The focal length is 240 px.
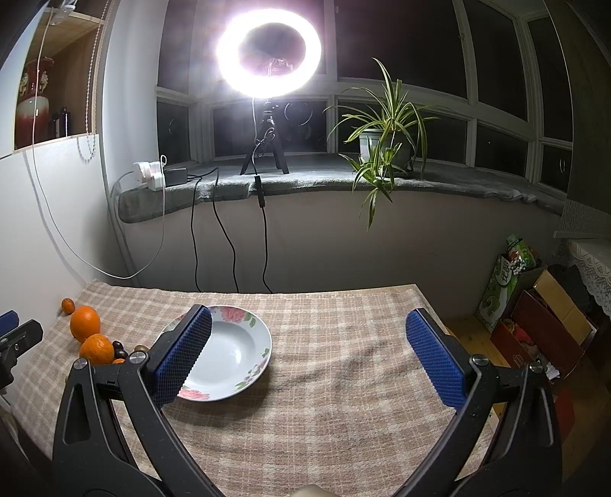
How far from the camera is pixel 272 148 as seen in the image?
0.525m

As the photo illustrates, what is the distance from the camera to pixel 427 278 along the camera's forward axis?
23.36 inches

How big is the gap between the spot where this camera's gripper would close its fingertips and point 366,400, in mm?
207

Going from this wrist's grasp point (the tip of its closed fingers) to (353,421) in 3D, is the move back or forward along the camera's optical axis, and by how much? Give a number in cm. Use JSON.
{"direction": "forward", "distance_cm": 7.9}

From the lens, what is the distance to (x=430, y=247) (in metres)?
0.554

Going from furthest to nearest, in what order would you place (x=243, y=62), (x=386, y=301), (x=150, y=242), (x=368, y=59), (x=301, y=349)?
1. (x=368, y=59)
2. (x=150, y=242)
3. (x=243, y=62)
4. (x=386, y=301)
5. (x=301, y=349)

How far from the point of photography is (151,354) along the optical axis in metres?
0.064

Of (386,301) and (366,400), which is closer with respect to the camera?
(366,400)

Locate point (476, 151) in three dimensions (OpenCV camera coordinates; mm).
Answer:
(1044, -554, 1105)

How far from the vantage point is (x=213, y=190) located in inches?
19.51

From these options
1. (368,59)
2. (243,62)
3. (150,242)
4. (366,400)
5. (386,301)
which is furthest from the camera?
(368,59)

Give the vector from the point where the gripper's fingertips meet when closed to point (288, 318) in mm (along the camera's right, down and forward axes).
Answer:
(-34, 94, 256)

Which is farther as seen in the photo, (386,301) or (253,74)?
(253,74)

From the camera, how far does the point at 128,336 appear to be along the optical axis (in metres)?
0.308

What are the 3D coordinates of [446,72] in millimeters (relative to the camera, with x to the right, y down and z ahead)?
(826, -1001, 942)

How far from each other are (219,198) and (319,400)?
443mm

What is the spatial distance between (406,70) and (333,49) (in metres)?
0.419

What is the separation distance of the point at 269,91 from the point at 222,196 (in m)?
0.290

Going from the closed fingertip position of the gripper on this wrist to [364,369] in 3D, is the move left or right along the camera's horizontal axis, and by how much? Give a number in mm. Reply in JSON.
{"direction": "right", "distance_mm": 77}

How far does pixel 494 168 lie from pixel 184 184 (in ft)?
5.598

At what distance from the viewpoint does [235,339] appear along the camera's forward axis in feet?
1.067

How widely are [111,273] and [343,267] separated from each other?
2.239 ft

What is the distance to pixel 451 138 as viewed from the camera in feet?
3.626

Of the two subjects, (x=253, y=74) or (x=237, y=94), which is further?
(x=237, y=94)

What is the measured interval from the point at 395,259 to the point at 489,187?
0.357 metres

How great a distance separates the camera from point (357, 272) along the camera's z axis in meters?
0.578

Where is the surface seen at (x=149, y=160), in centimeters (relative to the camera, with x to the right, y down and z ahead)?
(-58.1, -29.9, 69.0)
